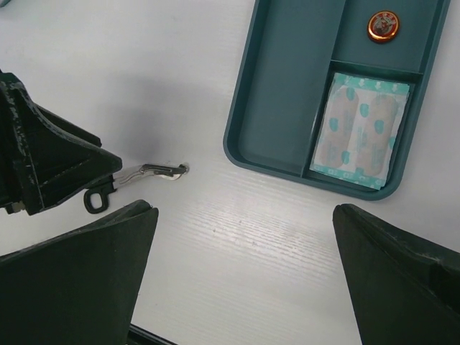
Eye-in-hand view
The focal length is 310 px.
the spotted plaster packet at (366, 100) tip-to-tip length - 9 centimeters
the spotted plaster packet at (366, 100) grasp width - 6 centimeters
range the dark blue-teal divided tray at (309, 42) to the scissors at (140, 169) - 22 centimeters
